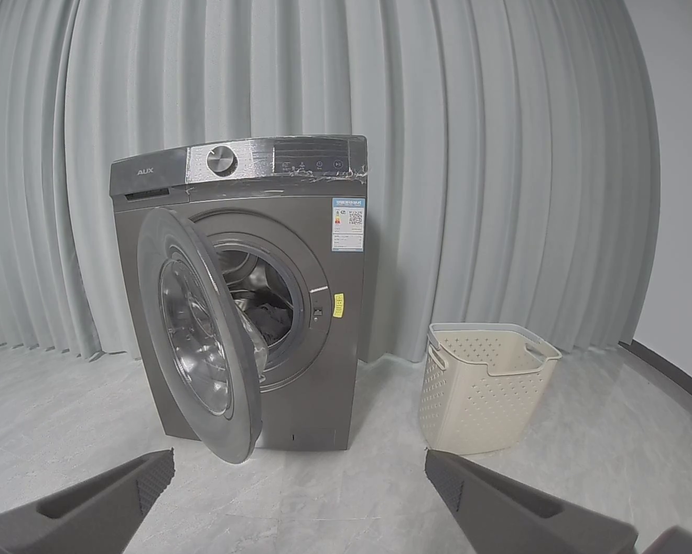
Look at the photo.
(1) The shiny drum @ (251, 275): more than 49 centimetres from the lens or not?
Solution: yes
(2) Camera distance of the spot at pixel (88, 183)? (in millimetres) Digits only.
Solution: 911
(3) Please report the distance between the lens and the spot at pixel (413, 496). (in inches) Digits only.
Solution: 23.0
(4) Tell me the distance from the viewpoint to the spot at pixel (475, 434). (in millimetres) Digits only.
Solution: 706
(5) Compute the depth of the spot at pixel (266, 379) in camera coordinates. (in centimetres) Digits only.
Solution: 63.6
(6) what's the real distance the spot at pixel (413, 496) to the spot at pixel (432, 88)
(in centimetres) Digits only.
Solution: 141.6
